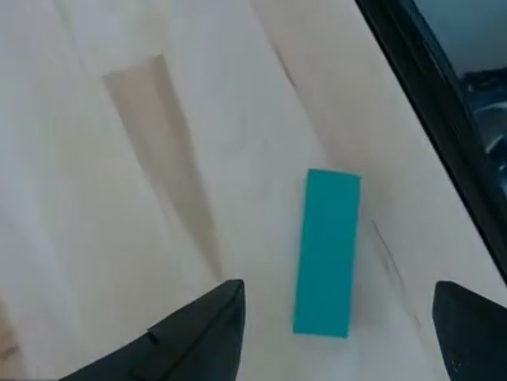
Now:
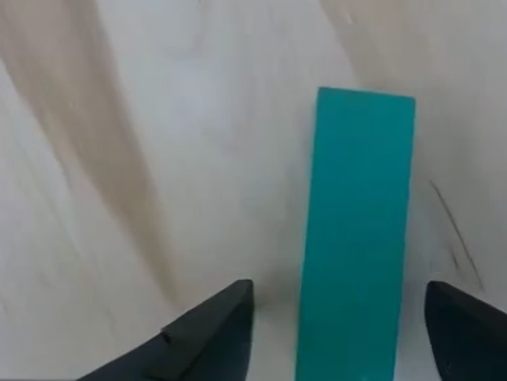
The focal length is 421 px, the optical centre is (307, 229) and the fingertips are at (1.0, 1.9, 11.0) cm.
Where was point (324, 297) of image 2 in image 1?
[310, 280]
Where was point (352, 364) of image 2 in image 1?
[325, 320]
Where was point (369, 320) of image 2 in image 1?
[335, 295]
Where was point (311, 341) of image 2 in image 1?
[302, 303]
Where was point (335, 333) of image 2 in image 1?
[316, 300]
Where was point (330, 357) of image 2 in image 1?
[313, 315]
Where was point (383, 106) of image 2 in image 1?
[342, 179]
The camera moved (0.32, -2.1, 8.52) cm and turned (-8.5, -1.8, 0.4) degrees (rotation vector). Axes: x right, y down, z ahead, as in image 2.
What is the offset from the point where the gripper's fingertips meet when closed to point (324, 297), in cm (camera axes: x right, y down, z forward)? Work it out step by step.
Same point in image 1: (310, 280)
Lens distortion: small
With the camera's turn undone = (310, 280) rotated by (8.5, 1.8, -0.4) degrees = (323, 217)
Disparity in y = 217 - 297 = -80 px
Pixels from centre = 217 - 229 = -12 px
Depth = (focal length · move down - pixels from centre · move ahead) / disparity = (421 · (-2.1) - (-12) · 8.52) / (-80) = (-884.1 - (-102.24)) / (-80) = -781.86 / (-80) = 9.8 cm
Right of the camera = (x - centre x) · depth / focal length = (324 - 307) · 9.8 / 421 = 0.4 cm
Down from the camera = (y - centre y) · depth / focal length = (297 - 229) · 9.8 / 421 = 1.6 cm
From the fingertips = (right, down, depth) - fingertips = (0.4, 1.6, 9.8) - (1.0, 1.9, 11.0) = (-0.6, -0.3, -1.2) cm
Between the fingers? yes
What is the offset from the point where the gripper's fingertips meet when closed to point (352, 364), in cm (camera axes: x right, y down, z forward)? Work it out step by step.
Same point in image 1: (325, 320)
Lens distortion: small
With the camera's turn undone = (325, 320) rotated by (8.5, 1.8, -0.4) degrees = (338, 256)
Disparity in y = 256 - 364 = -108 px
Pixels from centre = 256 - 229 = 27 px
Depth = (focal length · move down - pixels from centre · move ahead) / disparity = (421 · (-2.1) - 27 · 8.52) / (-108) = (-884.1 - 230.04) / (-108) = -1114.14 / (-108) = 10.3 cm
Right of the camera = (x - centre x) · depth / focal length = (352 - 307) · 10.3 / 421 = 1.1 cm
Down from the camera = (y - centre y) · depth / focal length = (364 - 229) · 10.3 / 421 = 3.3 cm
From the fingertips = (right, down, depth) - fingertips = (1.1, 3.3, 10.3) - (1.0, 1.9, 11.0) = (0.1, 1.4, -0.7) cm
Between the fingers? maybe
